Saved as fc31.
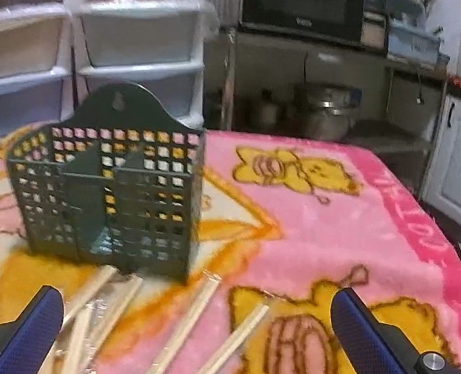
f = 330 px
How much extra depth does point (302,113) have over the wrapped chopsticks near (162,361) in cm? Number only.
91.9

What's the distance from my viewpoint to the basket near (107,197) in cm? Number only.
26.1

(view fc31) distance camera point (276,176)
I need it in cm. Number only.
50.4

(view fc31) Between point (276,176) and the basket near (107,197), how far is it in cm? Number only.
29.9

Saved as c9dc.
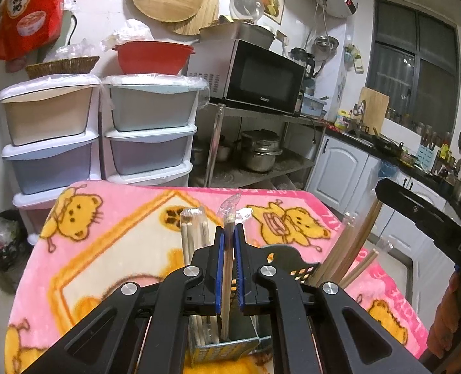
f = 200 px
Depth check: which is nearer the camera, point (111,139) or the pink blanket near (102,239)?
pink blanket near (102,239)

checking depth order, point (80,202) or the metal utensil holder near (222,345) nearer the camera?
metal utensil holder near (222,345)

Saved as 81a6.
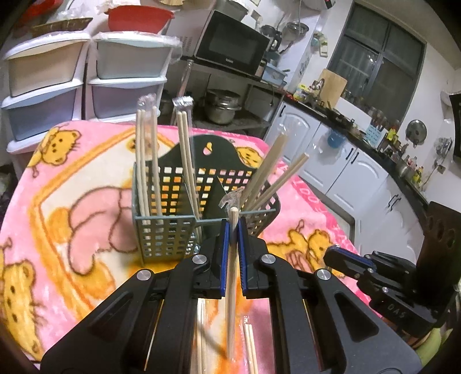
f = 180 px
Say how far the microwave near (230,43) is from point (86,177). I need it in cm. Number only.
80.3

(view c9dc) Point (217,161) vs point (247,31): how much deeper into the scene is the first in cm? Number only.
50.2

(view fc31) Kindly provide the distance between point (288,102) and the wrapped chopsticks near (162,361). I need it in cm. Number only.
116.6

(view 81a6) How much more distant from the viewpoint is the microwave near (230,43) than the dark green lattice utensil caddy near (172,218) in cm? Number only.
48.4

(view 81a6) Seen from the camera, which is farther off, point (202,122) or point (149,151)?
point (202,122)

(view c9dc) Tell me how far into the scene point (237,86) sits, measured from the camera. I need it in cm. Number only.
69.9

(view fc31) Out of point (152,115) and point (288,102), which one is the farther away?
point (288,102)

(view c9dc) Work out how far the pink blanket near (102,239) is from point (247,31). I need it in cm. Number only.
84.3

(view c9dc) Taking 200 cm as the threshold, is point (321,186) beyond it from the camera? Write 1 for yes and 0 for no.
0

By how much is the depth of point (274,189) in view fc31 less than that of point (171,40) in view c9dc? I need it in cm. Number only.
27.4

